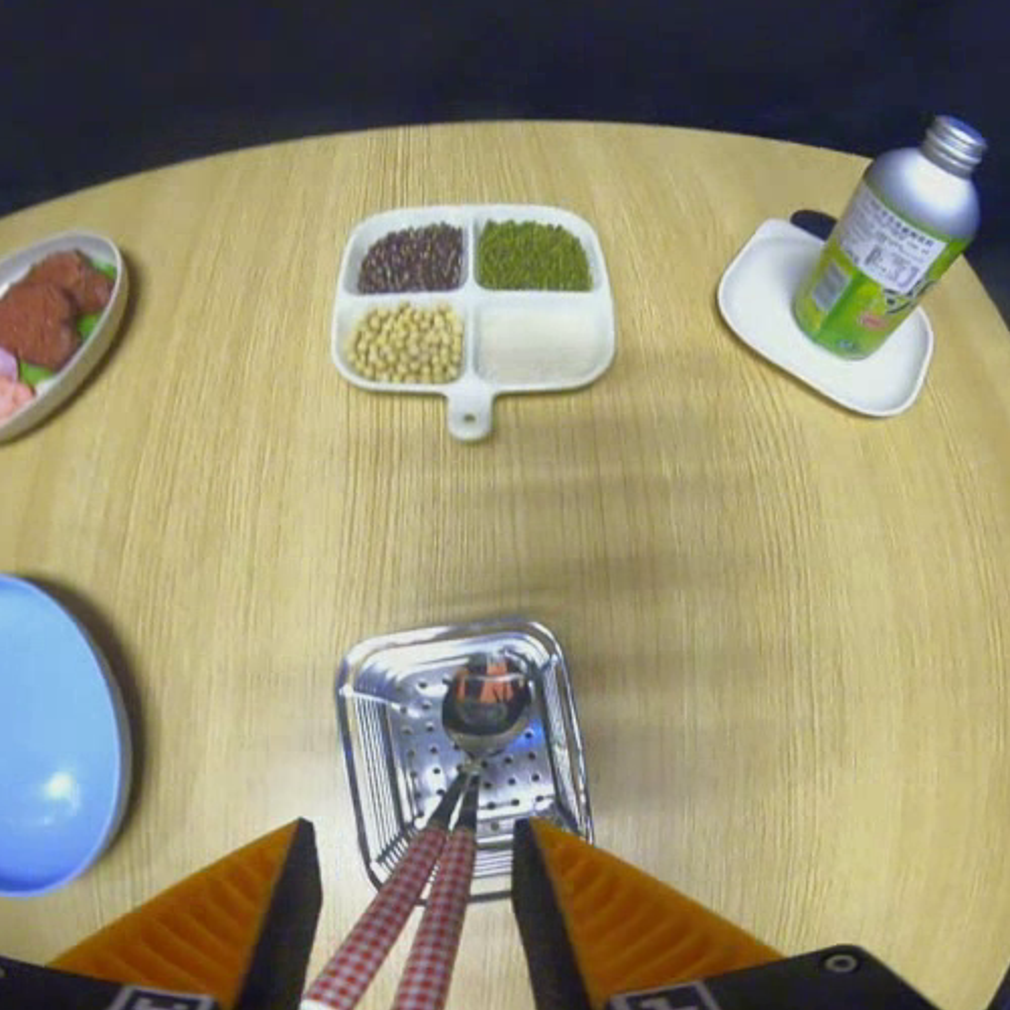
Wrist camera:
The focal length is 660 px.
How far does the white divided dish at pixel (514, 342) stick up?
It stands 2.0 centimeters high.

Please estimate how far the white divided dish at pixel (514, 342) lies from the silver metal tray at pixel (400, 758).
Looks like 25.2 centimeters.

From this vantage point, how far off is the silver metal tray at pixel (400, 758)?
I'd estimate 20.1 centimeters.

